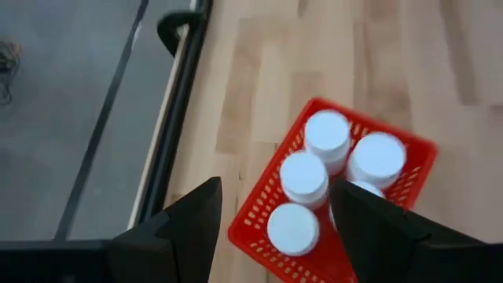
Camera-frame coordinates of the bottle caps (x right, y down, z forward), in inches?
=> (1.5, 1.0, 7.9)
